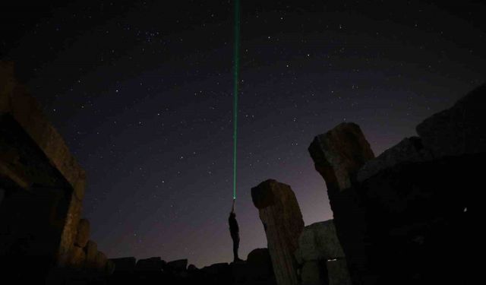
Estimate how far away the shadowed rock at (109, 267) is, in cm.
641.4
